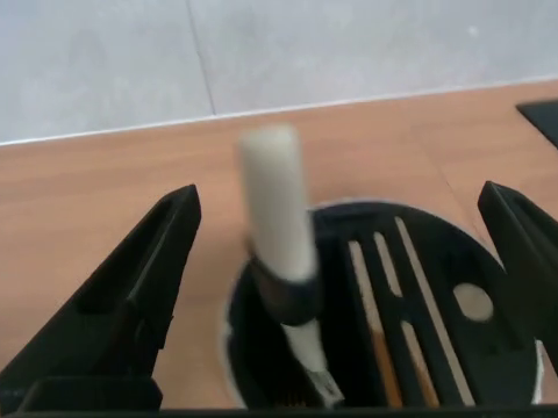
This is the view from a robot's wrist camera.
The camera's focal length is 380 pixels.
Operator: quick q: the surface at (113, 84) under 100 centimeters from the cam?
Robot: Yep
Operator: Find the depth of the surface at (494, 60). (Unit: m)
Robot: Somewhere near 0.641 meters.
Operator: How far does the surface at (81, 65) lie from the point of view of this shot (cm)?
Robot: Maybe 57.9 centimeters.
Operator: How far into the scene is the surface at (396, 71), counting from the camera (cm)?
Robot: The surface at (396, 71) sits about 63.6 centimeters away.
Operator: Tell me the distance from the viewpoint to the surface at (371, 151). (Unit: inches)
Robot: 21.7 inches, roughly.
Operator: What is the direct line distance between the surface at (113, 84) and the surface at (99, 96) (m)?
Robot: I'd say 0.034 meters.
